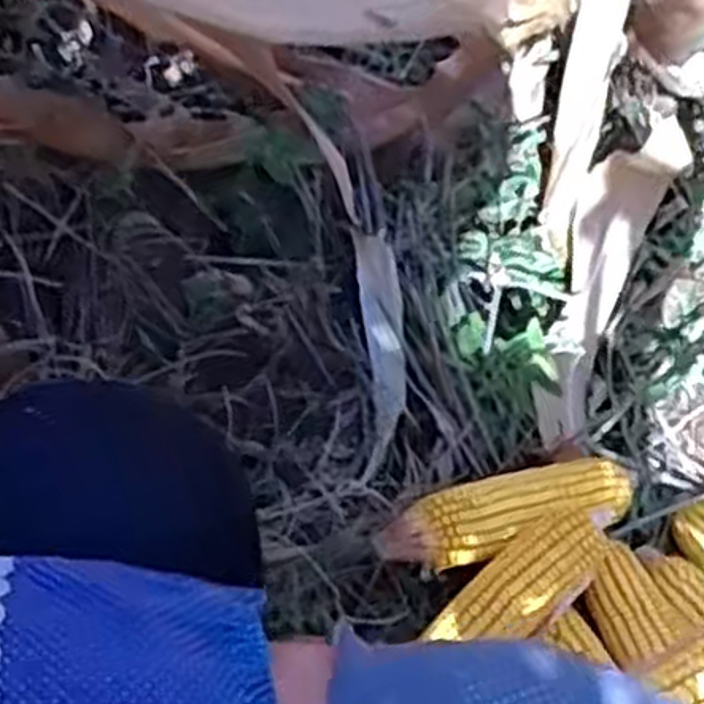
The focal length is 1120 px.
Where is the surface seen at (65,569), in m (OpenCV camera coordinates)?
(-0.089, 0.068, 0.352)

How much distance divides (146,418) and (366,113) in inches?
17.73

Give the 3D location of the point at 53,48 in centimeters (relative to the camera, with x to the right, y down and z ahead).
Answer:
(-28.9, -29.4, 112.3)

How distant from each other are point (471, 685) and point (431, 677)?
0.013 m

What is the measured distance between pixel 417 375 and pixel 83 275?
1.149ft

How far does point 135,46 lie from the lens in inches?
42.33

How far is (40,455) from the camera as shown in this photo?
44.8 centimetres

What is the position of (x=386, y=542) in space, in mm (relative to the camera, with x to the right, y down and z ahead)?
(22, 122, 708)

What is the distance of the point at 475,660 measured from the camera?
34.9 centimetres

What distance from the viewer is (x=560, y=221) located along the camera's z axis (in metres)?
0.885

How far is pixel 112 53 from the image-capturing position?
1096 millimetres

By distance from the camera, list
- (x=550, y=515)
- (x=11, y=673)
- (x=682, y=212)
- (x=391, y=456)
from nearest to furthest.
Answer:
(x=11, y=673) → (x=550, y=515) → (x=391, y=456) → (x=682, y=212)

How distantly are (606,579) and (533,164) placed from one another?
1.298ft

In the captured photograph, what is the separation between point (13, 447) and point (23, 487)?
18 mm

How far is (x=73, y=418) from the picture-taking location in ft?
1.455

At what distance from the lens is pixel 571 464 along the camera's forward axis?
78.5 cm

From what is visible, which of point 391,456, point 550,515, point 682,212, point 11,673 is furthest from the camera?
point 682,212

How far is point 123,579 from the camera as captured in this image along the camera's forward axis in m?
0.349

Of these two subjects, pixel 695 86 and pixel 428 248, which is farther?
pixel 695 86

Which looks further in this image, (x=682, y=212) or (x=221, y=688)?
(x=682, y=212)

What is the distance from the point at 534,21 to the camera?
71.0cm

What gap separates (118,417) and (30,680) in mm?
142
